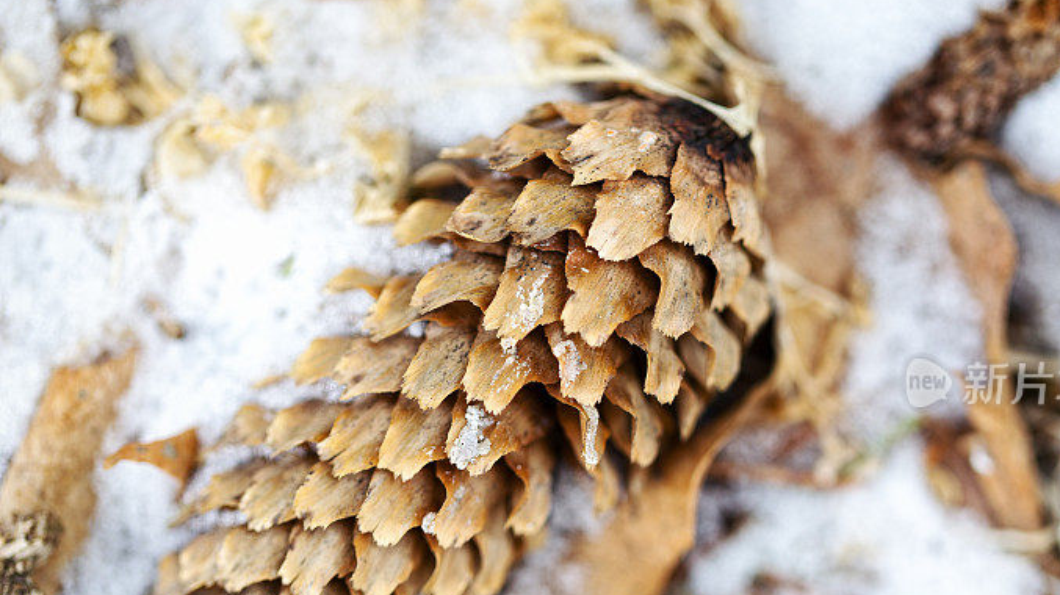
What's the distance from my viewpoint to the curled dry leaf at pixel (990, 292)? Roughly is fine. approximately 14 cm
